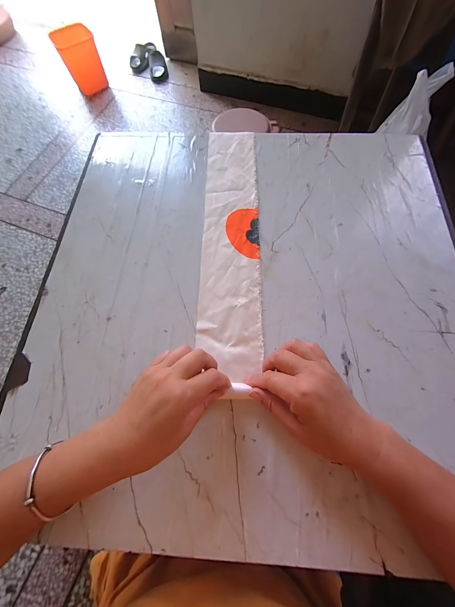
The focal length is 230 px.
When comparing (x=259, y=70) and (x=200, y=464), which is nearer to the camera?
(x=200, y=464)

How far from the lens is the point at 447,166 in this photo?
4.141ft

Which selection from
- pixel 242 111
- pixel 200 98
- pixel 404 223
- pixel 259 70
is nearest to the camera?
pixel 404 223

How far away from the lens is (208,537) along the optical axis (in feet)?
0.792

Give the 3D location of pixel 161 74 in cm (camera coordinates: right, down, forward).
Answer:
(-44.6, -154.6, 158.3)

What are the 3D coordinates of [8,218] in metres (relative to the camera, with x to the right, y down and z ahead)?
(-1.096, -0.427, 1.174)

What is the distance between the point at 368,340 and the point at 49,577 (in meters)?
1.128

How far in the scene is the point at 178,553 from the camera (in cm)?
23.7

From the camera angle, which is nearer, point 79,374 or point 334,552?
point 334,552

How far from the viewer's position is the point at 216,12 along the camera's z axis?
121.4cm

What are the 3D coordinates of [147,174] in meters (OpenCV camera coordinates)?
(-0.142, -0.227, 0.415)

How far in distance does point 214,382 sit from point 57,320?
0.796 feet

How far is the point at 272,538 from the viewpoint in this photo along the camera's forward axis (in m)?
0.241

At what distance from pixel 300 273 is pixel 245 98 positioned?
1.662 meters

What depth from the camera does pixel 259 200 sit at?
15.18 inches

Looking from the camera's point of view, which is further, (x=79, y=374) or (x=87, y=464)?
(x=79, y=374)

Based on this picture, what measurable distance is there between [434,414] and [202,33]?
1.952m

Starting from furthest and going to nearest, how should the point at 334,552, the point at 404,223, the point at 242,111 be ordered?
the point at 242,111
the point at 404,223
the point at 334,552

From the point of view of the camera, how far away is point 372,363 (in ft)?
0.962

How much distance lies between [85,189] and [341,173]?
17.38 inches

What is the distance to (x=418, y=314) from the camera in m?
0.312

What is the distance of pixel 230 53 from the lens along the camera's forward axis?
133.1cm

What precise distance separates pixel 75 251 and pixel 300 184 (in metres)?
0.379
